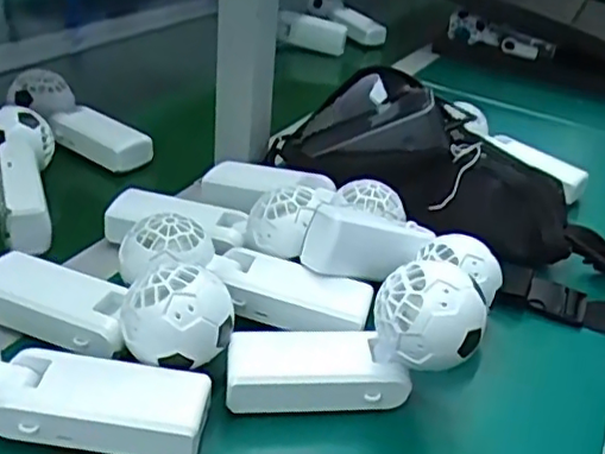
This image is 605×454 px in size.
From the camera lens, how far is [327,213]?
0.454 meters

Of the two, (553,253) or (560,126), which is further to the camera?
(560,126)

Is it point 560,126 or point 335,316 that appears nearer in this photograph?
point 335,316

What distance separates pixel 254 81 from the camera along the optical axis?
589mm

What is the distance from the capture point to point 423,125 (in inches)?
22.04

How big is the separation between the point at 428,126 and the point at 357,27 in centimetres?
59.8

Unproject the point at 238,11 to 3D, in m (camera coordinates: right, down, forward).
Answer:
(-0.053, -0.178, 0.559)

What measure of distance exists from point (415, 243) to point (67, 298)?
23.7 cm

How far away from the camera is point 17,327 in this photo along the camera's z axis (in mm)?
429

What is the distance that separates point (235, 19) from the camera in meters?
0.564

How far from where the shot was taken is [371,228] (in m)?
0.458

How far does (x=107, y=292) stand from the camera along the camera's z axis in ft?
1.406

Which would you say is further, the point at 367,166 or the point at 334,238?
the point at 367,166

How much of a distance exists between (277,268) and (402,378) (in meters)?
0.120

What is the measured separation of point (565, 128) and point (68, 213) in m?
0.641

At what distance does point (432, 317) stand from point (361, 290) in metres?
0.105

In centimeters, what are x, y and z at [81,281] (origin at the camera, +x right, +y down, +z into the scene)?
(-14.1, 3.5, 43.8)

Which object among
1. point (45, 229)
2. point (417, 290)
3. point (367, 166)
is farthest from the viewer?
point (367, 166)

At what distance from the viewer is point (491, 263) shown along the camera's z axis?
453mm

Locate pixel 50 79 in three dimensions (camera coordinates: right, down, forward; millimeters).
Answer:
(-257, -151, 702)

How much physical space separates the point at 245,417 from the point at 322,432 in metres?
0.045

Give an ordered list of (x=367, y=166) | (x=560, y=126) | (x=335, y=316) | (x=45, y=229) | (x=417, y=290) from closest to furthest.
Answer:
(x=417, y=290) → (x=335, y=316) → (x=45, y=229) → (x=367, y=166) → (x=560, y=126)

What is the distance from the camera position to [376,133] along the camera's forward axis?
1.880 ft
